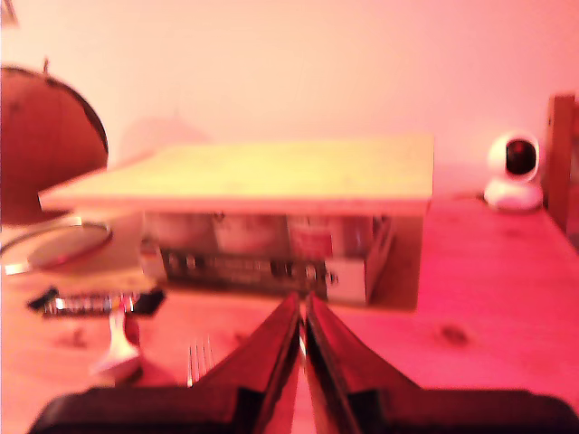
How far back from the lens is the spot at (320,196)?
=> 16.0 inches.
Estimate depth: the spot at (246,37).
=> 30.1 inches.
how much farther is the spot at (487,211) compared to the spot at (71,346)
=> 9.0 inches.
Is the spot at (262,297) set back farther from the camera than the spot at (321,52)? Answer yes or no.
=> No.
